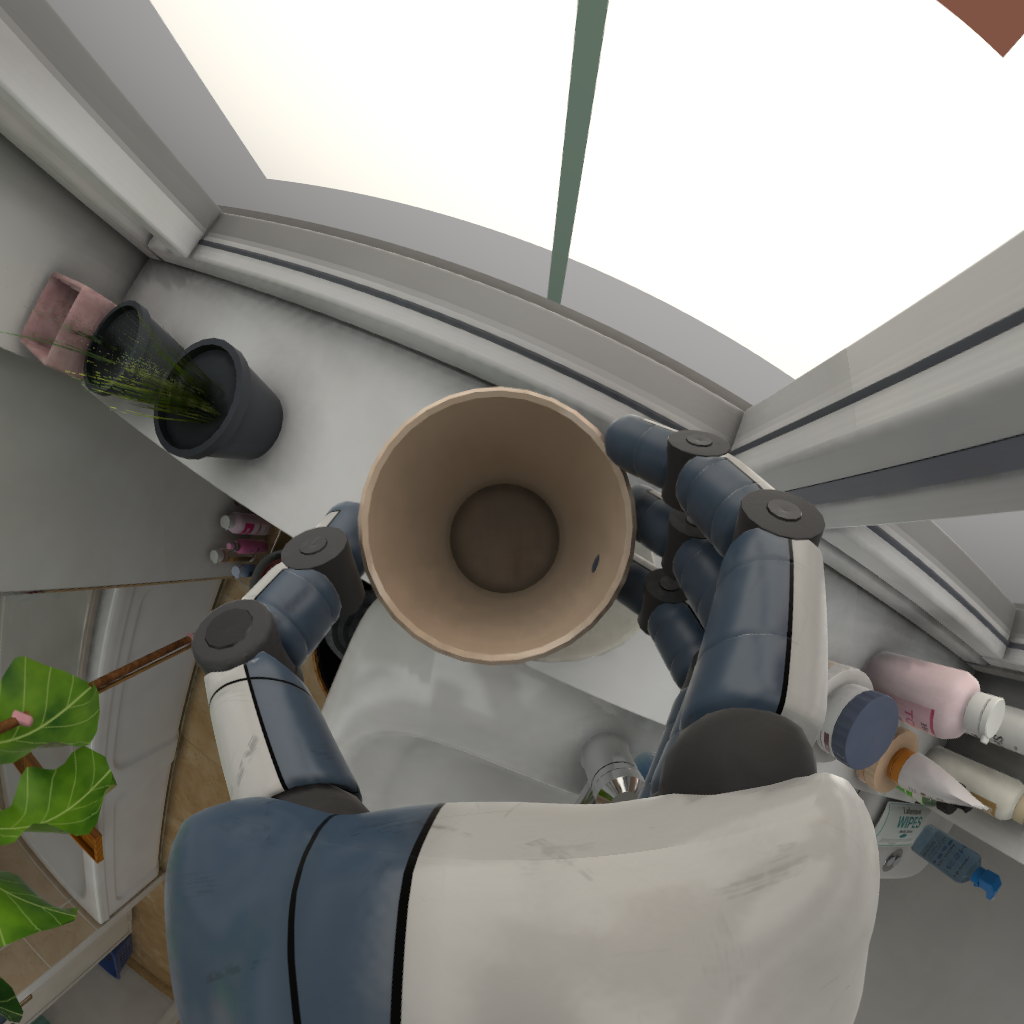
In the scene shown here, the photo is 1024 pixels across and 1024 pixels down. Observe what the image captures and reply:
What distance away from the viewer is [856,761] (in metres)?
0.212

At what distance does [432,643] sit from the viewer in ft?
0.379

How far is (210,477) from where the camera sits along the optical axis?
0.323m

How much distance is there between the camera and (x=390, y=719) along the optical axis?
390 mm

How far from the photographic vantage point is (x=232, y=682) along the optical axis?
69 millimetres

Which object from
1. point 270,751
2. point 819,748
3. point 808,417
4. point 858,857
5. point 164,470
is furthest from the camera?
point 164,470

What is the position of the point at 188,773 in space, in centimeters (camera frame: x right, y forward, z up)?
(-122.9, 115.9, -99.3)

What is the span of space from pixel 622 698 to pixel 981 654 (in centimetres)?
39.9

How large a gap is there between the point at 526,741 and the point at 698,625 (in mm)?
336

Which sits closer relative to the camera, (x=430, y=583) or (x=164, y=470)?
(x=430, y=583)

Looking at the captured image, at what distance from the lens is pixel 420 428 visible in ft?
0.413

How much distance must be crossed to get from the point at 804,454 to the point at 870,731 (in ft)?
0.718

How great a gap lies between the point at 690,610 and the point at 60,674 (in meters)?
0.572

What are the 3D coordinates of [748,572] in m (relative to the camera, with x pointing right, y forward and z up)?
(0.036, 0.061, -0.009)

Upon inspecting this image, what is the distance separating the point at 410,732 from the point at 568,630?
13.62 inches

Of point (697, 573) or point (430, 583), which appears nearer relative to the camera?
point (697, 573)

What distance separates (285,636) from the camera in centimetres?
8.9

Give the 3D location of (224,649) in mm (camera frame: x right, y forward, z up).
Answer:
(-61, 77, -29)

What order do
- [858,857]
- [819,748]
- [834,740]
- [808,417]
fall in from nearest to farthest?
[858,857] < [808,417] < [834,740] < [819,748]

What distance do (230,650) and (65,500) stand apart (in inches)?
29.48

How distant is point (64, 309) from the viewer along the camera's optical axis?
0.265m

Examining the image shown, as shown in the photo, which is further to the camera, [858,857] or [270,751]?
[270,751]

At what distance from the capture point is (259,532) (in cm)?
101.5
